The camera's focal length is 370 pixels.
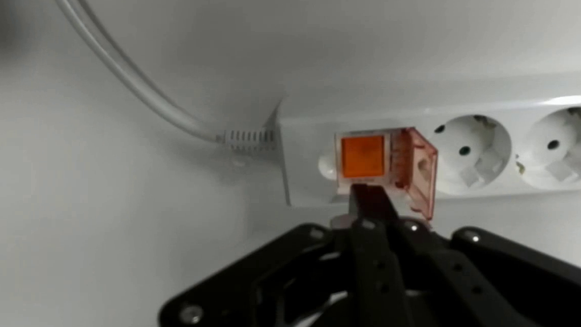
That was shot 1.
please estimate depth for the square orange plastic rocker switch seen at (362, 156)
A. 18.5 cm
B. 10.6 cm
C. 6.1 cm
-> A.
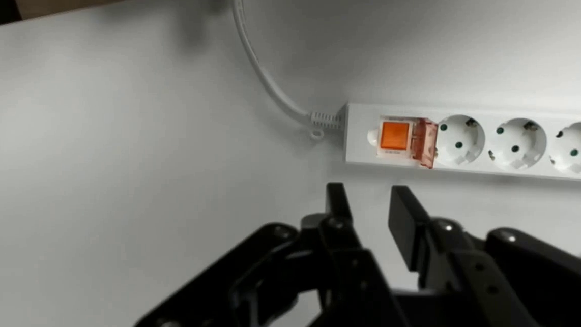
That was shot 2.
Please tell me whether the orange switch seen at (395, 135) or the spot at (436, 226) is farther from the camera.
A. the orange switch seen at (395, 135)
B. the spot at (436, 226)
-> A.
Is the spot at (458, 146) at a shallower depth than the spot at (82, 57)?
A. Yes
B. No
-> A.
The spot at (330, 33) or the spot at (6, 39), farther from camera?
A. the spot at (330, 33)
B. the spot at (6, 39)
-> B.
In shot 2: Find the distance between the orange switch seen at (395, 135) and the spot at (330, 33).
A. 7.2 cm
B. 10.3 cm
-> B.
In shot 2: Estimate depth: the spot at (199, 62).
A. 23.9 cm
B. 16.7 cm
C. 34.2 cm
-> C.
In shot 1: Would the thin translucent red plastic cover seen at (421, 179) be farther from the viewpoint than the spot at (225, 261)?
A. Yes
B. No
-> B.
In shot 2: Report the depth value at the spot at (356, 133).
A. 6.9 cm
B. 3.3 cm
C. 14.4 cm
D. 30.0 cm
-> D.
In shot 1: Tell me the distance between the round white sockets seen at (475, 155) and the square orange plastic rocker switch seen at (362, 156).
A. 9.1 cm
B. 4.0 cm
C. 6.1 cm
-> C.
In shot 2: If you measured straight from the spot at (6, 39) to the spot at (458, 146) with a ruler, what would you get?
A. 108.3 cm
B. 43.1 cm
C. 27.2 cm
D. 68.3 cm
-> B.
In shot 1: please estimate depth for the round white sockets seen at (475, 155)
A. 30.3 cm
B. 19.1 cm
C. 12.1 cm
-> B.
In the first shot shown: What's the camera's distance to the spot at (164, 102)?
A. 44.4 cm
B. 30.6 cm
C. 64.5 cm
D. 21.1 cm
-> D.
